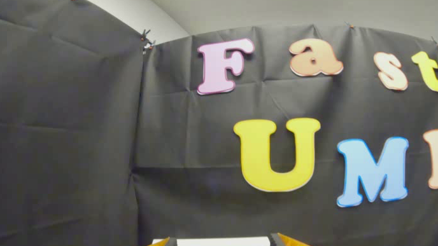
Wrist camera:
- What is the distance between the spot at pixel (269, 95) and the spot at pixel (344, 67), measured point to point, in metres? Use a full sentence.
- Measured point to point, the spot at pixel (269, 95) and the spot at pixel (344, 67) are 0.415 metres apart.
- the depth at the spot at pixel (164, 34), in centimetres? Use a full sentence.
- In this image, the depth of the spot at pixel (164, 34) is roughly 251.8 centimetres.
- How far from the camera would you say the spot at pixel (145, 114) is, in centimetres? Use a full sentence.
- Measured from the camera, the spot at pixel (145, 114) is 106.7 centimetres away.
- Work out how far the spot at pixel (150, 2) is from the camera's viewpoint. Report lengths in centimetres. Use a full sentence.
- In this image, the depth of the spot at pixel (150, 2) is roughly 221.0 centimetres.
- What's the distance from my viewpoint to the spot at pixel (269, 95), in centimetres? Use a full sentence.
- Along the camera's viewing axis, the spot at pixel (269, 95) is 90.2 centimetres out.
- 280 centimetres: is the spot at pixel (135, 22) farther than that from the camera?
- Nope.
